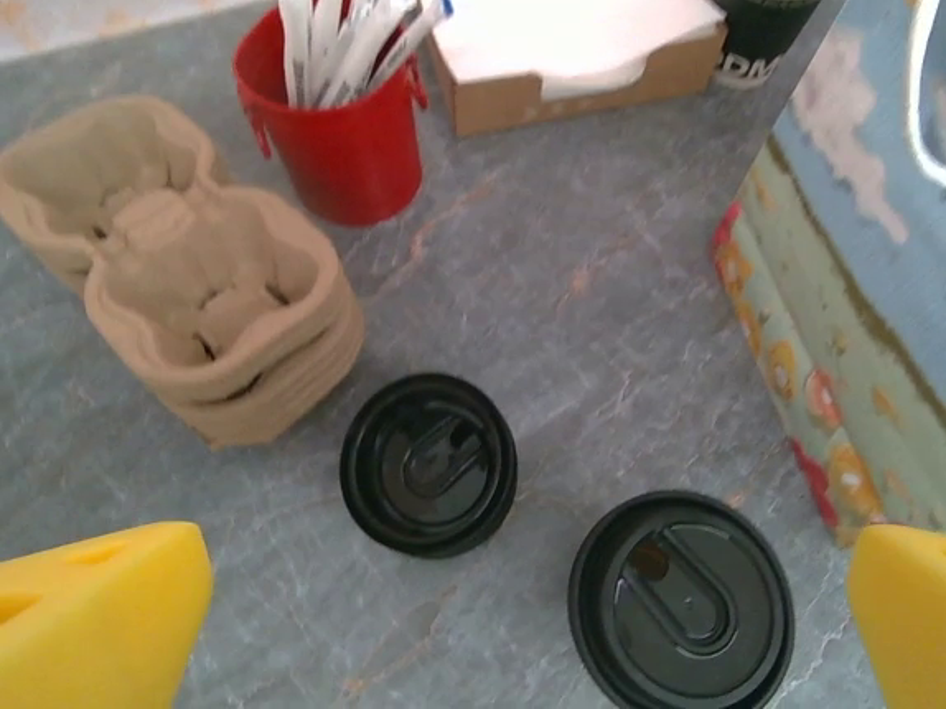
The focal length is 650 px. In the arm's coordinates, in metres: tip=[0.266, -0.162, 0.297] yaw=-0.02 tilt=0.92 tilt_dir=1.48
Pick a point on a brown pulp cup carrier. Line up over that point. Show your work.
Brown pulp cup carrier: at (210, 284)
Spot straight below the gripper: (489, 615)
Error right in the picture: about -0.154 m
Error up in the picture: about 0.158 m
Picture right, in the arm's axes = (cos(yaw), sin(yaw)) = (cos(-0.02), sin(-0.02)) = (1.000, -0.020)
Picture up, in the arm's axes = (-sin(yaw), cos(yaw)) = (0.020, 1.000)
Move = error right * picture right + error up * picture up = -0.154 * (1.000, -0.020) + 0.158 * (0.020, 1.000) = (-0.151, 0.161) m
New position = tip + move = (0.266, -0.162) + (-0.151, 0.161) = (0.115, -0.001) m
Distance to move = sqrt((-0.151)^2 + 0.161^2) = 0.221 m
Lined up before the move (within 0.02 m)? 0.221 >= 0.02, so no
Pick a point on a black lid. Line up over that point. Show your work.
Black lid: at (679, 594)
Spot straight below the gripper: (489, 615)
Error right in the picture: about 0.071 m
Error up in the picture: about 0.003 m
Picture right, in the arm's axes = (cos(yaw), sin(yaw)) = (cos(-0.02), sin(-0.02)) = (1.000, -0.020)
Picture up, in the arm's axes = (-sin(yaw), cos(yaw)) = (0.020, 1.000)
Move = error right * picture right + error up * picture up = 0.071 * (1.000, -0.020) + 0.003 * (0.020, 1.000) = (0.071, 0.002) m
New position = tip + move = (0.266, -0.162) + (0.071, 0.002) = (0.337, -0.160) m
Distance to move = sqrt(0.071^2 + 0.002^2) = 0.071 m
Lined up before the move (within 0.02 m)? 0.071 >= 0.02, so no
